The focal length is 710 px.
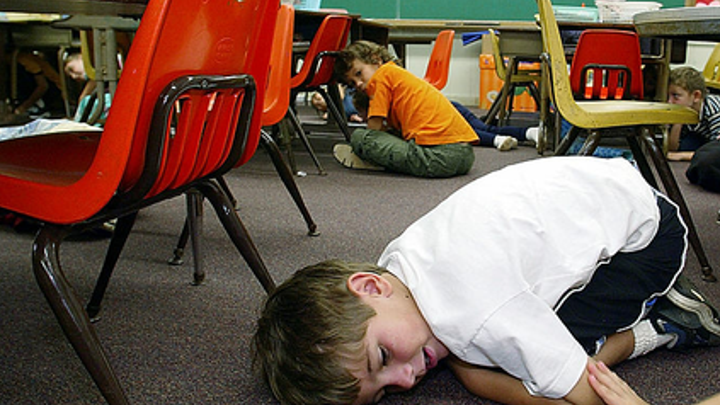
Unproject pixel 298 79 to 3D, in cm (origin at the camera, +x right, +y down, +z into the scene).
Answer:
(-25, -52, 299)

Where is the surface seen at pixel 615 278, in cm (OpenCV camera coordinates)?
(43, 13, 118)

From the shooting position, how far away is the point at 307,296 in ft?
3.25

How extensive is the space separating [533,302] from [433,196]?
1797 millimetres

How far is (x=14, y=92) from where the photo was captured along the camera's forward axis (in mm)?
5211

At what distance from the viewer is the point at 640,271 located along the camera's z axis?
118 cm

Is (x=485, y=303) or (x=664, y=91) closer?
(x=485, y=303)

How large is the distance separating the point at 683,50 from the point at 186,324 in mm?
3484

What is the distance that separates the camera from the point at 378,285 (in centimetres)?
104

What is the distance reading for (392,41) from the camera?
4.97m

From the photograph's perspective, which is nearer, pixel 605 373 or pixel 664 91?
pixel 605 373

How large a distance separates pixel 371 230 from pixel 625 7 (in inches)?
97.6

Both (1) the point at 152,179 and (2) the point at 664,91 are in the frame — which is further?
(2) the point at 664,91

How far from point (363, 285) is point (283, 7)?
4.49 ft

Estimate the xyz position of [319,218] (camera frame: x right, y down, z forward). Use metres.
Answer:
(-0.13, 0.05, 2.36)

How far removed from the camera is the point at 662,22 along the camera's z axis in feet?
4.84

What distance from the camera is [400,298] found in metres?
1.02

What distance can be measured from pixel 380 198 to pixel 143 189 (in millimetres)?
1761

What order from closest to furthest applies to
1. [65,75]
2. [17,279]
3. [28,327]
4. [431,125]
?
[28,327]
[17,279]
[431,125]
[65,75]

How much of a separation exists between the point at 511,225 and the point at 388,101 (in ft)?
7.58

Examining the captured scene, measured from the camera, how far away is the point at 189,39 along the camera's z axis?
952mm

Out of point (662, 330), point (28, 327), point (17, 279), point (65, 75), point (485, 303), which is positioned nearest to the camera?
point (485, 303)

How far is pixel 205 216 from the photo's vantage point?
2.38 m
